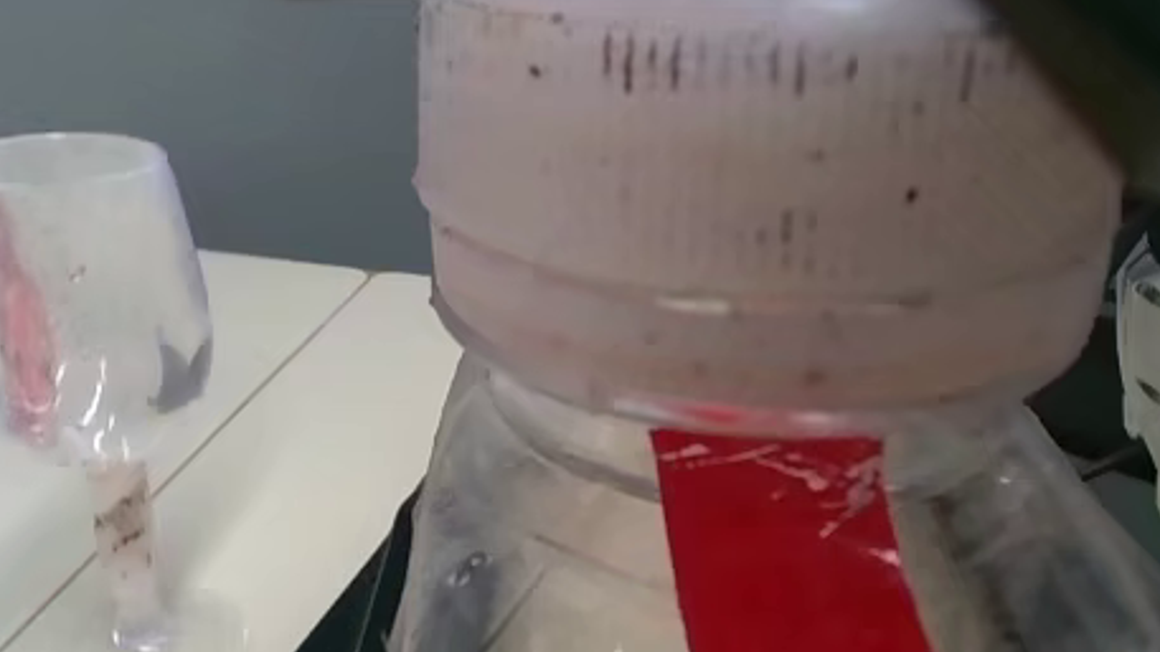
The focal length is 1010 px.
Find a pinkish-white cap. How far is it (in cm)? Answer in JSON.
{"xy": [762, 181], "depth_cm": 6.1}
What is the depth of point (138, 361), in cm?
26.6
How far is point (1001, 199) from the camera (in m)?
0.065
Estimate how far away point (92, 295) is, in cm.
25.0
